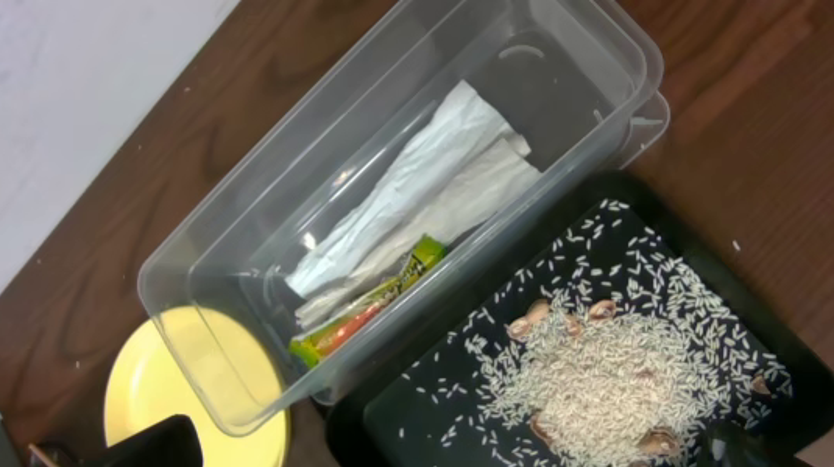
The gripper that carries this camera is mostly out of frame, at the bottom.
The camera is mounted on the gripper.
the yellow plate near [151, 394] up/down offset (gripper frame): down by 208 mm
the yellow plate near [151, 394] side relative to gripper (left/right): left
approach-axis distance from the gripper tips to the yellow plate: 289 mm
